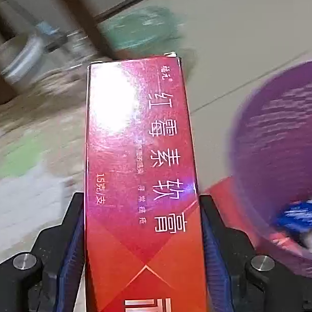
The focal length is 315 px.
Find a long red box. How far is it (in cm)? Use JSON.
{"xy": [144, 218], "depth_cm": 10.1}
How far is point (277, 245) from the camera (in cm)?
19.0
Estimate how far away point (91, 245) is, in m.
0.098
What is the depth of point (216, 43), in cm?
110.6
